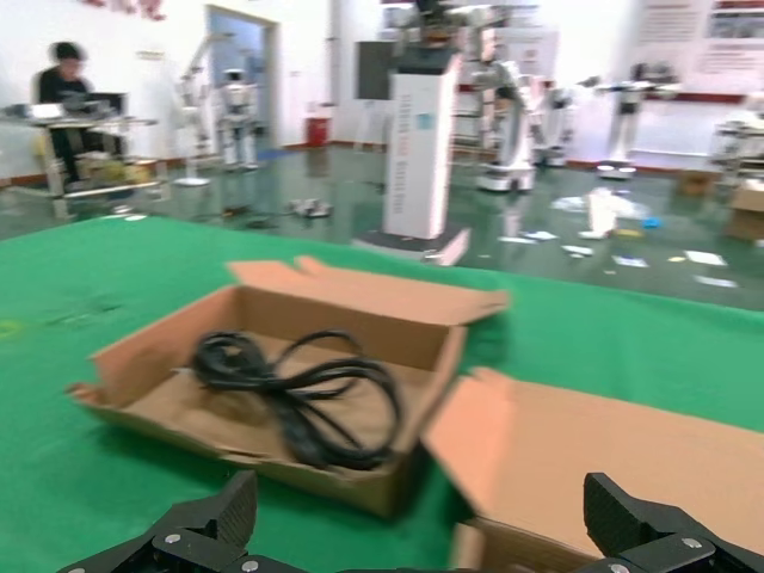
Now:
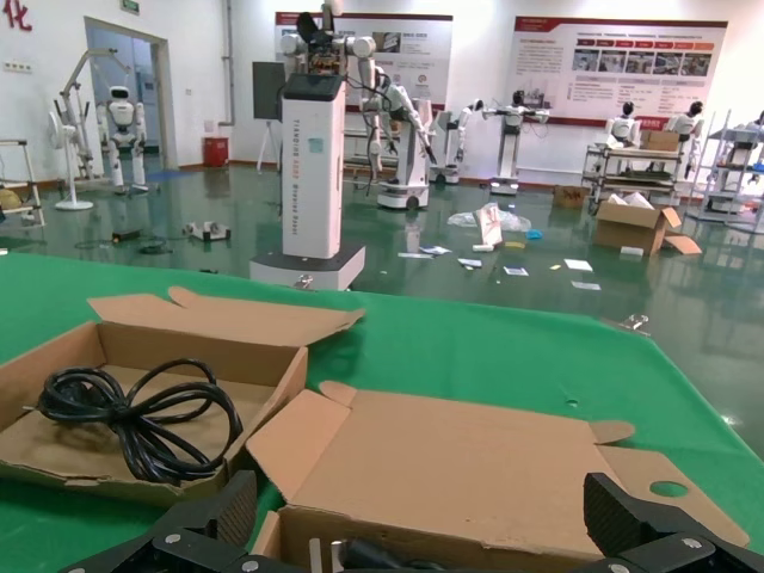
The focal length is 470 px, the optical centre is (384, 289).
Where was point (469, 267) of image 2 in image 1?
[577, 255]
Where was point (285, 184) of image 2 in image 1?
[391, 162]
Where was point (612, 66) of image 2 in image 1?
[759, 31]
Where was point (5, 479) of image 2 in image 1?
[159, 441]
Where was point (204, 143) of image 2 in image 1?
[307, 124]
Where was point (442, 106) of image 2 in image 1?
[550, 83]
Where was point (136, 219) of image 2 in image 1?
[244, 195]
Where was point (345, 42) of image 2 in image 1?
[458, 12]
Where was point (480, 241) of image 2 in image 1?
[589, 228]
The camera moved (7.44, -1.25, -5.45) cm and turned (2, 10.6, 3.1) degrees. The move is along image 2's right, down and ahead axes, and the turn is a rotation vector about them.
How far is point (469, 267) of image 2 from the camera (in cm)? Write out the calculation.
Match in image 1: (577, 255)
Lens distortion: small
Corrected for the turn = (577, 255) rotated by (-2, -10.6, -3.1) degrees = (480, 265)
Shift in x = 480 − 469 = 11 px
Pixels from centre = 480 − 384 = 96 px
Depth = (focal length × move right − pixels from centre × move ahead) / shift = (470 × 7.44 − 96 × (-5.45)) / 11 = (3496.8 − (-523.2)) / 11 = 4020 / 11 = 365.5 cm
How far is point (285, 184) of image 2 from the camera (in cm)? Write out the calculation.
Match in image 1: (391, 162)
Lens distortion: small
Corrected for the turn = (391, 162) rotated by (-2, -10.6, -3.1) degrees = (297, 180)
Shift in x = 297 − 285 = 12 px
Pixels from centre = 297 − 384 = -87 px
Depth = (focal length × move right − pixels from centre × move ahead) / shift = (470 × 7.44 − (-87) × (-5.45)) / 12 = (3496.8 − 474.15) / 12 = 3022.65 / 12 = 251.9 cm
